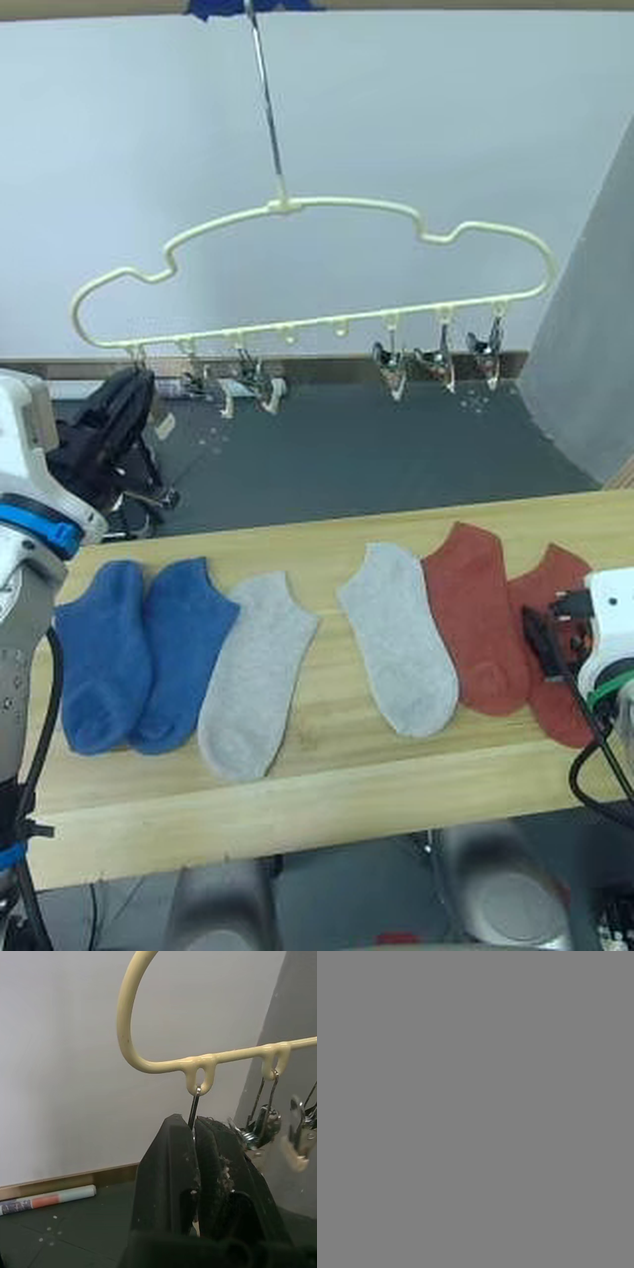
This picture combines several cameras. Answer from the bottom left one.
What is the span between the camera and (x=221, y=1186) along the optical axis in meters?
0.066

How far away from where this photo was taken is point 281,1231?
2.32 inches

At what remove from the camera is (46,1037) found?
1.897 feet

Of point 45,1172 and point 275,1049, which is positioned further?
point 45,1172

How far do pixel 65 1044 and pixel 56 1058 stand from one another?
1.67 inches

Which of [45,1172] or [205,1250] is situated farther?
[45,1172]

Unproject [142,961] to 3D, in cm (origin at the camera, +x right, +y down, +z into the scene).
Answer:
(-0.5, -5.0, 8.8)

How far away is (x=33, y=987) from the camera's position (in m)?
0.514

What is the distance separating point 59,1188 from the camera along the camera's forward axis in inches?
34.14

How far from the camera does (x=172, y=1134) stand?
7.8 cm

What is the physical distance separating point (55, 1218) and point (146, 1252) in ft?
2.993

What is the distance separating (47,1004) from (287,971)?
0.589m

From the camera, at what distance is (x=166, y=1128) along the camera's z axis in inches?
3.22

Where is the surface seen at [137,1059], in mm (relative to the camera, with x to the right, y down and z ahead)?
(-9, -20, 106)

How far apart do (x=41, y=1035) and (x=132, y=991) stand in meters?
0.554

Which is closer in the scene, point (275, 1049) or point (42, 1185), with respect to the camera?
point (275, 1049)

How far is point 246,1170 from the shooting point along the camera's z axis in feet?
0.225

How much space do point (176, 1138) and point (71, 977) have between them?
21.67 inches

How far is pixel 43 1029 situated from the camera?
56.6 centimetres

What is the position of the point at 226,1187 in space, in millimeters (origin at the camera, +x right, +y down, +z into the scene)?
(17, 20, 65)

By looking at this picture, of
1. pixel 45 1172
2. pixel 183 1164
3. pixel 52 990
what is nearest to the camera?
pixel 183 1164

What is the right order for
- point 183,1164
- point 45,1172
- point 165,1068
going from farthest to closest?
point 45,1172 > point 165,1068 > point 183,1164

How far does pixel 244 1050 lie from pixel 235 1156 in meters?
0.071
